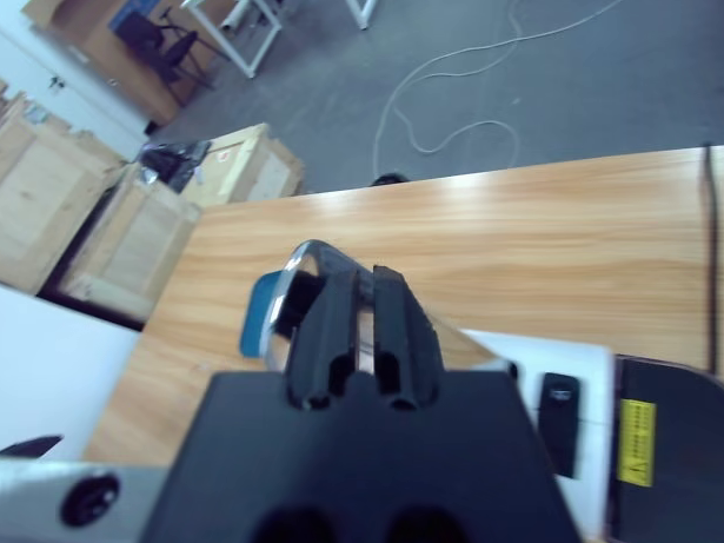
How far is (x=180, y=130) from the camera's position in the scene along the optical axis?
387.0 cm

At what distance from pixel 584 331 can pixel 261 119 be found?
3.06m

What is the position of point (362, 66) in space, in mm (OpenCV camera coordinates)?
(1, -1402, 2478)

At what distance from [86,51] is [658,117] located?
446.3 cm

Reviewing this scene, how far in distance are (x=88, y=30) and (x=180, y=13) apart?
2.812 feet

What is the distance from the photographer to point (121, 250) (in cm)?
101.5

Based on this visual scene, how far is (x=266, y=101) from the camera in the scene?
9.956 feet

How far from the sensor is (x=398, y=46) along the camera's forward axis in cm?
234.9

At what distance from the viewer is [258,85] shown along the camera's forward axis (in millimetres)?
3275

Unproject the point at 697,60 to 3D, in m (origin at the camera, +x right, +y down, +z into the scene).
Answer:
(1.243, -0.784, 1.265)

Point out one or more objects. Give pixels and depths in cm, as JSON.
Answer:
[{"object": "coffee machine", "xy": [592, 405], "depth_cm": 16.3}]

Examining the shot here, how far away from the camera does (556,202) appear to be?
461 millimetres

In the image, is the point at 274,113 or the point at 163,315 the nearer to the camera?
the point at 163,315

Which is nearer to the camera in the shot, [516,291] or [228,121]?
[516,291]

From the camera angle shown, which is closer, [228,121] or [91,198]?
[91,198]

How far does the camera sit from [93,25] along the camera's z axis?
10.874ft

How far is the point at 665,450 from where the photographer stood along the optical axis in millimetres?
179

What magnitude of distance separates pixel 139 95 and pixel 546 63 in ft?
12.65
